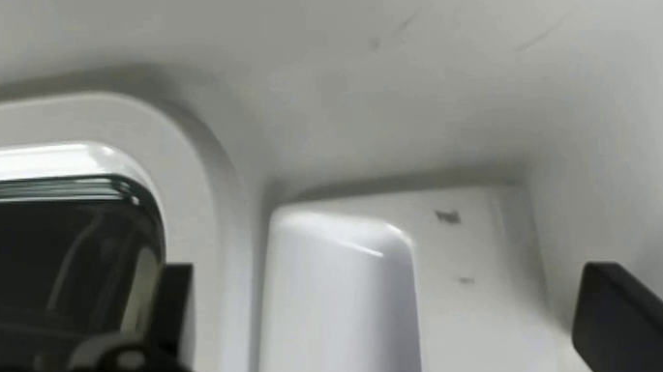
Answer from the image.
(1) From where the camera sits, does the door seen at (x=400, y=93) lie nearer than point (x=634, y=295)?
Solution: no
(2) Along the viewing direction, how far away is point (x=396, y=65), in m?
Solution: 0.287 meters
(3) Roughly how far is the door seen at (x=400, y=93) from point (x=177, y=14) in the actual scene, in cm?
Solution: 11.2 centimeters
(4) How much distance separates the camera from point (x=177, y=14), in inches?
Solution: 12.7 inches
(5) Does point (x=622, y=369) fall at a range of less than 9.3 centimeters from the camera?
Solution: no
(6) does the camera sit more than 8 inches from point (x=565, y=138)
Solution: yes
